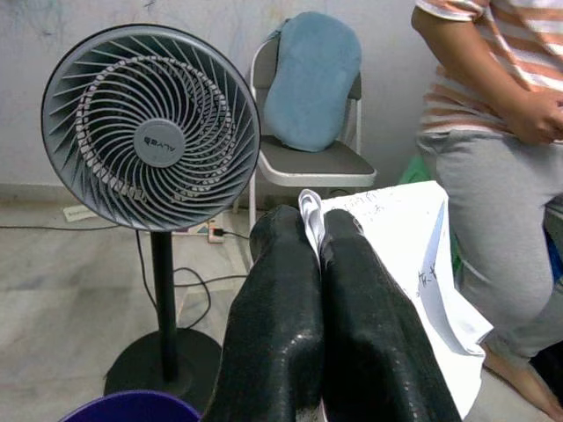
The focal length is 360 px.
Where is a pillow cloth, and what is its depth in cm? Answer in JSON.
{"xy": [319, 54], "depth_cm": 117.6}
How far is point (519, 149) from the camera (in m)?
0.729
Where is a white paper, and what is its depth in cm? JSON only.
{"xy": [403, 219], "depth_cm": 12.8}
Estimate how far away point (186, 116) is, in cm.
44.4
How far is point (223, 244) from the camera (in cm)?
131.7
